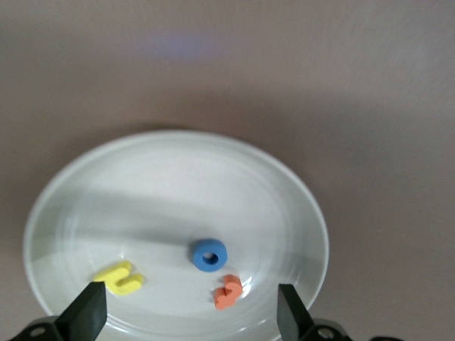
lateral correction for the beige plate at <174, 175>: left
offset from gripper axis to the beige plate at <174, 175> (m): 0.01 to the left, 0.06 up
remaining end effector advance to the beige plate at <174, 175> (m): 0.03
